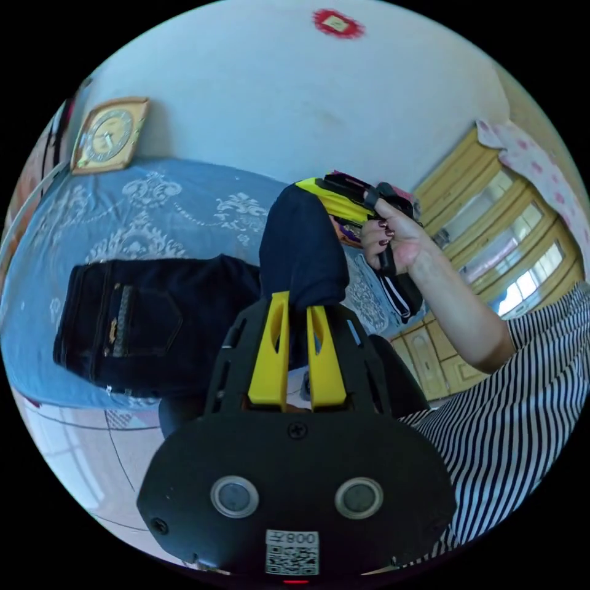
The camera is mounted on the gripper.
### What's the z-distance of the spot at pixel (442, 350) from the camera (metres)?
The spot at pixel (442, 350) is at a depth of 1.79 metres.

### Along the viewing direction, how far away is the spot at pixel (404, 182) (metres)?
The distance from the camera to the spot at pixel (404, 182) comes out to 1.75 metres.

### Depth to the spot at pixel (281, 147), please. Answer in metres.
The spot at pixel (281, 147) lies at roughly 1.08 metres from the camera.

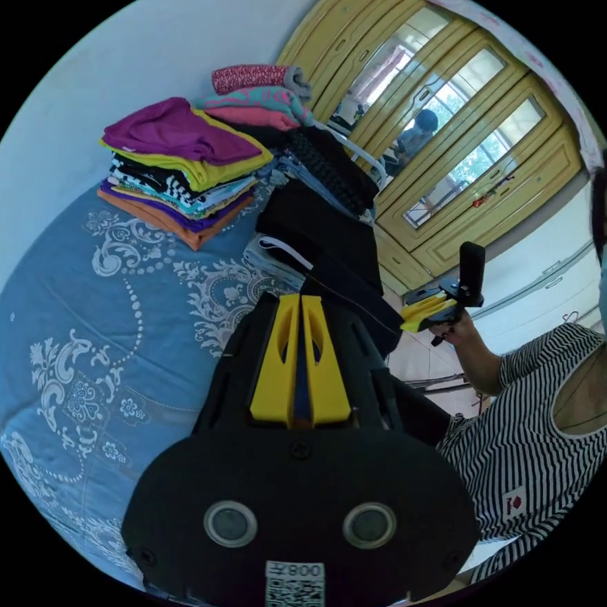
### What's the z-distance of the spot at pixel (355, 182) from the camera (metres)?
The spot at pixel (355, 182) is at a depth of 0.92 metres.

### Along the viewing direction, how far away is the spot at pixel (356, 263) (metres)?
The distance from the camera to the spot at pixel (356, 263) comes out to 0.77 metres.

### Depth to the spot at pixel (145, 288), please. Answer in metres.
The spot at pixel (145, 288) lies at roughly 0.52 metres from the camera.

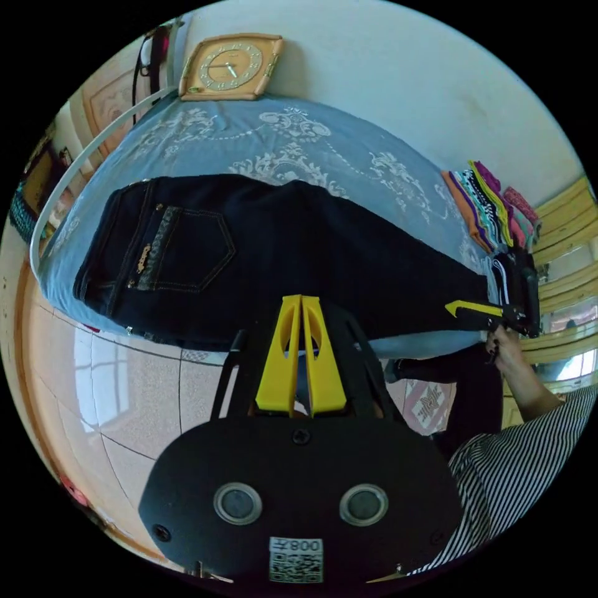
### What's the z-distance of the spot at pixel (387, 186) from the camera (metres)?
The spot at pixel (387, 186) is at a depth of 0.60 metres.

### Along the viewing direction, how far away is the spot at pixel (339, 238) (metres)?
The distance from the camera to the spot at pixel (339, 238) comes out to 0.43 metres.

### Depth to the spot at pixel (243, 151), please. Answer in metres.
The spot at pixel (243, 151) lies at roughly 0.45 metres from the camera.

